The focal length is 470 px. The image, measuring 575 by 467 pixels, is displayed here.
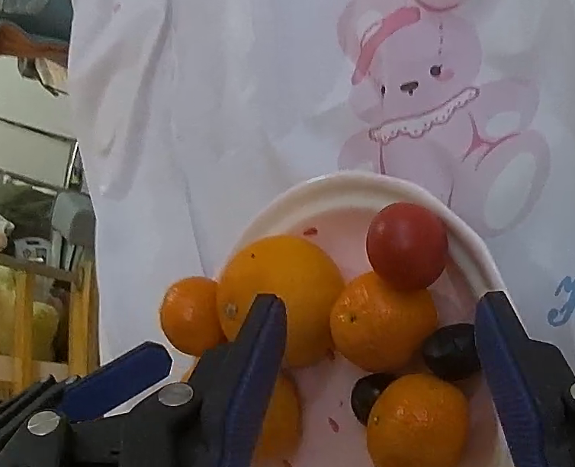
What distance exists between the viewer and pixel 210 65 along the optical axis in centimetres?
33.7

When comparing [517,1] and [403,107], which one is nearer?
[517,1]

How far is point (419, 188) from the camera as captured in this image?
180 mm

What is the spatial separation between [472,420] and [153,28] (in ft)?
1.353

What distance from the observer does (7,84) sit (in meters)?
2.121

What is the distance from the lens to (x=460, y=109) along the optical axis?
188 mm

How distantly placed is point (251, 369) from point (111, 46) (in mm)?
417

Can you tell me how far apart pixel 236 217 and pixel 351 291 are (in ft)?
0.392

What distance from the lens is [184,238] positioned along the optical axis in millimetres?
318

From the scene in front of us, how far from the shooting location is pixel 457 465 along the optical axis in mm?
155

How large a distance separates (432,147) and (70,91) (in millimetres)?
381

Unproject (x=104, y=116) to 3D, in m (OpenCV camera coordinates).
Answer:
(-0.180, -0.107, 0.423)

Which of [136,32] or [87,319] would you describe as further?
[87,319]

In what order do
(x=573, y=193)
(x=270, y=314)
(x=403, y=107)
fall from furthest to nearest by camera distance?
1. (x=403, y=107)
2. (x=573, y=193)
3. (x=270, y=314)

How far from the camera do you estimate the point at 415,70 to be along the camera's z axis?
208 mm

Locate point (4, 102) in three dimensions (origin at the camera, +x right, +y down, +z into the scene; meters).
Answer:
(-1.538, -0.628, 2.110)

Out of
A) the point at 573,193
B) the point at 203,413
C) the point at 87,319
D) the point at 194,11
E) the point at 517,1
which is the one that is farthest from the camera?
the point at 87,319

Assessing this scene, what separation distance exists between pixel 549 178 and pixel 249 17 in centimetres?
24.2

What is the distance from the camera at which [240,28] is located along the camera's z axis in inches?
12.47

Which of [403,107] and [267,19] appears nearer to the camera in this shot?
[403,107]

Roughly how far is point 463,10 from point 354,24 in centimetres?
7.2

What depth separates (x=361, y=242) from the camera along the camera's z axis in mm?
217

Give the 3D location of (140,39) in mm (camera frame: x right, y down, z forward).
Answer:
(-147, -178, 408)
